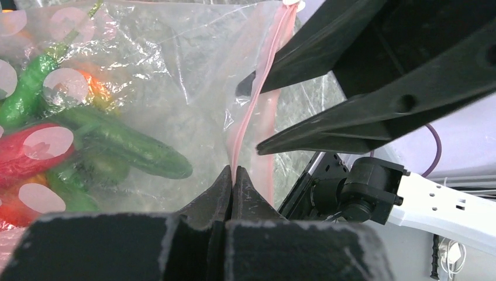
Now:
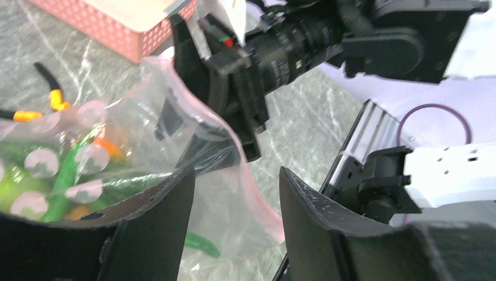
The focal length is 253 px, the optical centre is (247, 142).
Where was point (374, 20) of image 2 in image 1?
moved
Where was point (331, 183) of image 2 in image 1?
[310, 173]
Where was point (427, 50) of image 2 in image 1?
moved
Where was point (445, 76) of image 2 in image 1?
moved
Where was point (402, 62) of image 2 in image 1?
moved
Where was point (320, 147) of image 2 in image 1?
hidden
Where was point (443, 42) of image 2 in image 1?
moved
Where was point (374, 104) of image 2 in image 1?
hidden
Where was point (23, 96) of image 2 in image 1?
out of view
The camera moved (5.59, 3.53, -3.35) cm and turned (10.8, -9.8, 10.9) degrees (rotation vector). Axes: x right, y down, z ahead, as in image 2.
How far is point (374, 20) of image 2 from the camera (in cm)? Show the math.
In image 1: it moved, so can't triangulate
Depth ≈ 18.4 cm
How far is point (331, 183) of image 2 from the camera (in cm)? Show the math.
In image 1: (310, 173)
Lens distortion: small
Without the rotation = (310, 173) rotated by (-10.8, 9.8, -10.9) degrees = (372, 208)
Disparity in x = 372 - 331 = 41 px
Pixels from centre = 372 - 247 = 125 px
Depth = (focal length × move right - pixels from centre × move ahead) / disparity = (253 × 5.59 - 125 × (-3.35)) / 41 = (1414.27 - (-418.75)) / 41 = 1833.02 / 41 = 44.7 cm
